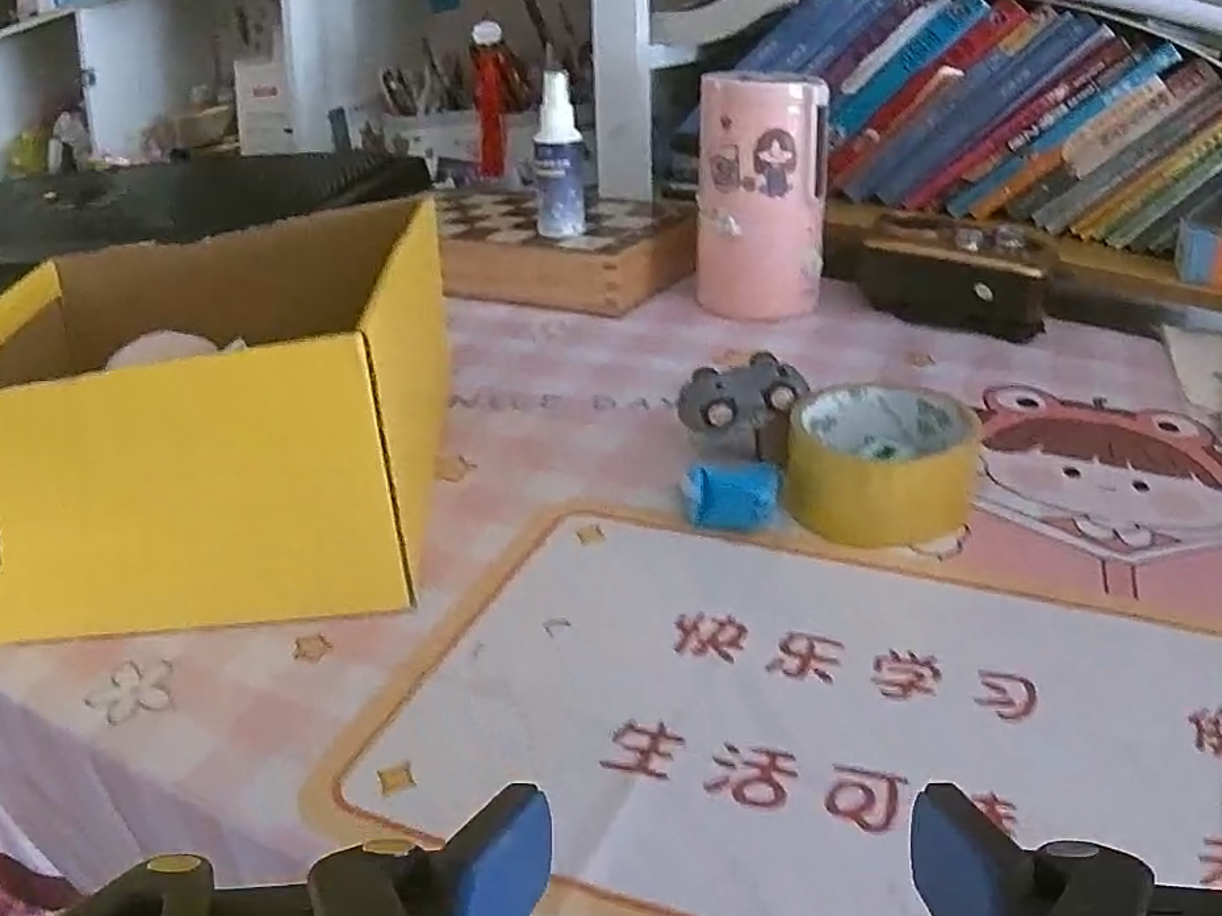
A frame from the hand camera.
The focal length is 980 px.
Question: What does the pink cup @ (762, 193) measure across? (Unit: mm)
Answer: 83 millimeters

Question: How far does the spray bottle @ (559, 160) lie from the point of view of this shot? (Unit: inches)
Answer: 24.6 inches

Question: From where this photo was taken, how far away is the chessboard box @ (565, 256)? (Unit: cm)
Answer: 64.1 centimeters

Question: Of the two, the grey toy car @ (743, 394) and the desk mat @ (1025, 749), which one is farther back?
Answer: The grey toy car

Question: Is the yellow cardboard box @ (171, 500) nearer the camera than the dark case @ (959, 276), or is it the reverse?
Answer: The yellow cardboard box

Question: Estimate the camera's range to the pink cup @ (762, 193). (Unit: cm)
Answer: 60.1 centimeters

